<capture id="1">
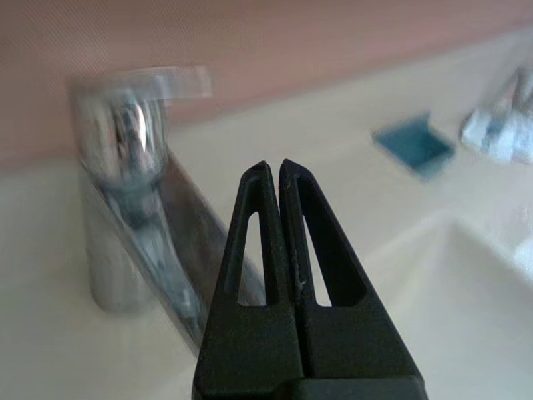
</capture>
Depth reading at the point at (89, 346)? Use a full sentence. The depth of the point at (89, 346) is 26.9 centimeters.
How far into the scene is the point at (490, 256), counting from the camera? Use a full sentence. The z-distance from the camera to the point at (490, 256) is 40.0 centimeters.
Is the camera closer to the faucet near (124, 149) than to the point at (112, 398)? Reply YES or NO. YES
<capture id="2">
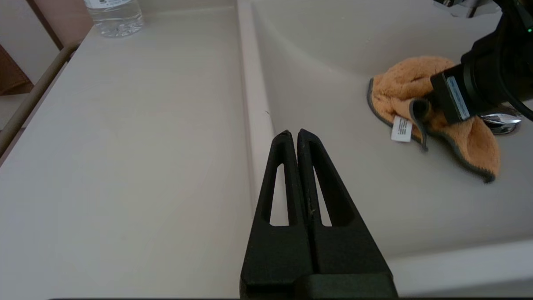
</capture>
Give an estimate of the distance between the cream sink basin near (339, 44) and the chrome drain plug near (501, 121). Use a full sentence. Measured in 3D, the distance from the cream sink basin near (339, 44) to the chrome drain plug near (501, 121) is 22.2 centimeters.
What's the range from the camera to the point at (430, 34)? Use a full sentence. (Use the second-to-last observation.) The point at (430, 34) sits 47.6 centimeters from the camera.
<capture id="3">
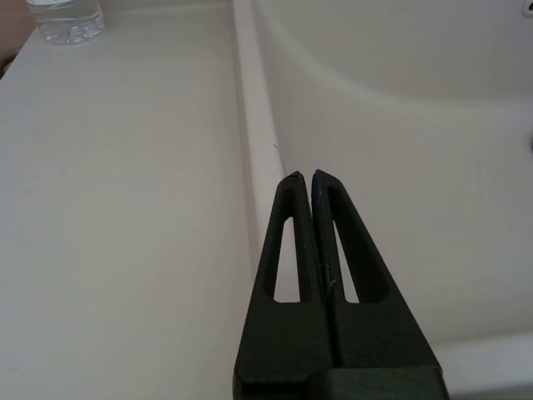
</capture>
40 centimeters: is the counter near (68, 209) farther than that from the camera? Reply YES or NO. NO
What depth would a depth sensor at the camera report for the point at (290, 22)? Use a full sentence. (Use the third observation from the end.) From where the picture was taken, the point at (290, 22) is about 33.8 centimeters away.
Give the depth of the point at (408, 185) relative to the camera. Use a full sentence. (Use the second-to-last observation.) Seen from the camera, the point at (408, 185) lies at a depth of 30.3 centimeters.
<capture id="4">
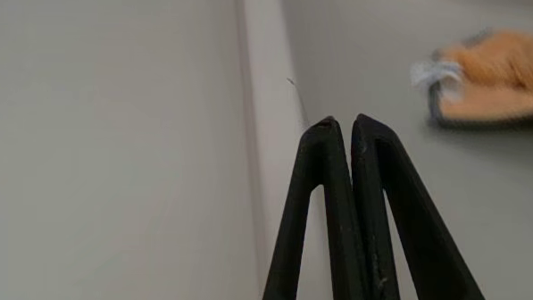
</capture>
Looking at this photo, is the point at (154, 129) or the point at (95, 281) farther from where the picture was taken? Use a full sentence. In terms of distance to the camera, between the point at (154, 129) and the point at (95, 281) the larger belongs to the point at (154, 129).
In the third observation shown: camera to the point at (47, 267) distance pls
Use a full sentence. From the lens, the point at (47, 267) is about 25.0 centimeters away.
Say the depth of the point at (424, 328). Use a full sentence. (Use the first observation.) The camera's distance to the point at (424, 328) comes out to 41.2 centimeters.
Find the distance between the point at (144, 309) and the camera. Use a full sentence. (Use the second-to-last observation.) The point at (144, 309) sits 22.8 centimeters from the camera.
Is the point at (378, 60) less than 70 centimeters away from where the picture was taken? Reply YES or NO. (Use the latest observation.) YES
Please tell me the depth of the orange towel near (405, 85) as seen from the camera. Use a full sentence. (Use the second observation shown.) The orange towel near (405, 85) is at a depth of 32.9 centimeters.
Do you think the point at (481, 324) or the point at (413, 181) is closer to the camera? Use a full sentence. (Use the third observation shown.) For the point at (481, 324) versus the point at (413, 181), closer to the camera is the point at (481, 324).
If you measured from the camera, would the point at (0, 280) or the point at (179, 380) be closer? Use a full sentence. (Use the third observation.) Looking at the point at (0, 280) and the point at (179, 380), the camera sits closer to the point at (179, 380).
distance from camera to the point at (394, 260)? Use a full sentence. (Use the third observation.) The camera's distance to the point at (394, 260) comes out to 29.5 centimeters.
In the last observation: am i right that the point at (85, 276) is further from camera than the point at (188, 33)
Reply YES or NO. NO
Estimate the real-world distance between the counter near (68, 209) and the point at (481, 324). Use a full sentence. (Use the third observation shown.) The direct distance between the counter near (68, 209) and the point at (481, 324) works out to 29.9 centimeters.
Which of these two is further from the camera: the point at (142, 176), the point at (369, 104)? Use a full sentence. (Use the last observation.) In terms of distance to the camera, between the point at (142, 176) and the point at (369, 104) the larger belongs to the point at (369, 104).
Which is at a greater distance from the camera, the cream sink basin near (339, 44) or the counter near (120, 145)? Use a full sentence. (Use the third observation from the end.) Of the cream sink basin near (339, 44) and the counter near (120, 145), the one with the larger depth is the cream sink basin.
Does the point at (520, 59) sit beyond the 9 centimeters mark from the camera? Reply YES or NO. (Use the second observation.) YES
